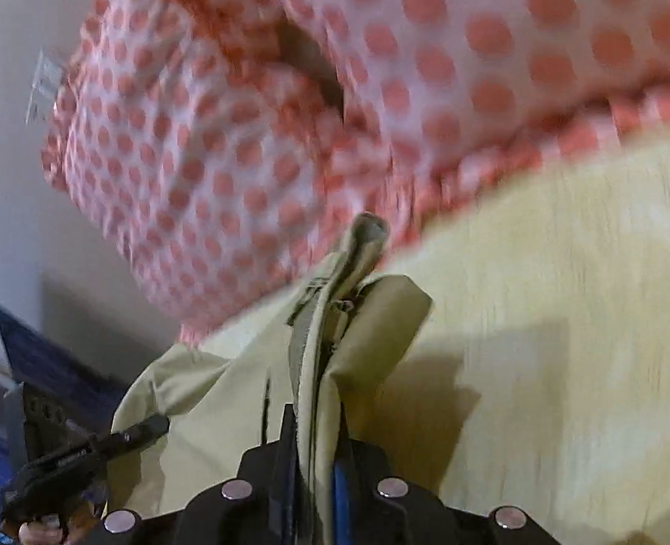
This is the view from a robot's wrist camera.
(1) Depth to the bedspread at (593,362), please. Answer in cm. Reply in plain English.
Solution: Looking through the camera, the bedspread at (593,362) is about 12.6 cm away.
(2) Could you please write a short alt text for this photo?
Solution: A robotic gripper holds a piece of olive-khaki fabric over a bed with polka-dot pillows.
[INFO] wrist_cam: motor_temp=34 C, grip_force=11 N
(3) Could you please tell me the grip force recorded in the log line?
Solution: 11 N
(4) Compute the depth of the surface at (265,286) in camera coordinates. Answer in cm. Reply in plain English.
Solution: By my estimate, the surface at (265,286) is 43.2 cm from the camera.
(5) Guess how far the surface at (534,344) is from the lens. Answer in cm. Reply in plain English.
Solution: From the viewpoint of this photo, the surface at (534,344) is 15.5 cm away.
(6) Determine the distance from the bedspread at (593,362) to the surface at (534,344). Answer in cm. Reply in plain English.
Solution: distance from the bedspread at (593,362) to the surface at (534,344) is roughly 3.2 cm
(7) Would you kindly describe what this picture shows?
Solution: A dark gripper pinches a fold of khaki cloth above a pale yellow bed cover, with ruffled pink and red dotted pillows behind it and another gripper at the lower left.
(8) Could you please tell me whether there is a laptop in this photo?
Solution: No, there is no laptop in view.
